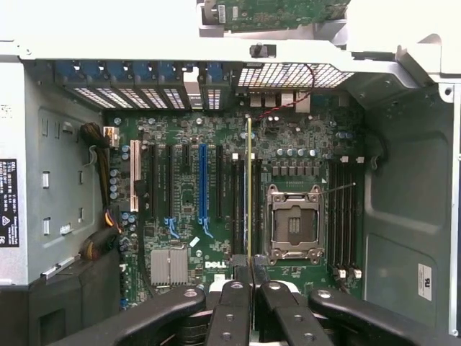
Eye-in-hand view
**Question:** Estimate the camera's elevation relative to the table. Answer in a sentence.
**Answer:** The lens's height over the table is 0.357 m.

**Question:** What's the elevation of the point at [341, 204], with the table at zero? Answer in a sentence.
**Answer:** Relative to the table, the height of the point at [341, 204] is 0.000 m.

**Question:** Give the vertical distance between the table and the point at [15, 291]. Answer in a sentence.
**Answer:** Relative to the table, the height of the point at [15, 291] is 0.141 m.

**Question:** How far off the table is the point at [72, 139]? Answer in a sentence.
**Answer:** Relative to the table, the height of the point at [72, 139] is 0.075 m.

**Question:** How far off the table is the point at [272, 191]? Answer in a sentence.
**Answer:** The point at [272, 191] is 0.000 m above the table.

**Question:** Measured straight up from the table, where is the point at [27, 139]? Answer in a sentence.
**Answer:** Measured up from the table, the point at [27, 139] is at 0.143 m.

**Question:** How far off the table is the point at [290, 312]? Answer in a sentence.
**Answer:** Relative to the table, the height of the point at [290, 312] is 0.267 m.

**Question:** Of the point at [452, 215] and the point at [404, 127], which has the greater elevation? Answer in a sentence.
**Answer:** Of the point at [452, 215] and the point at [404, 127], the point at [452, 215] is higher.

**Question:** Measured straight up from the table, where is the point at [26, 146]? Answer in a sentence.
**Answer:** The point at [26, 146] is 0.144 m above the table.

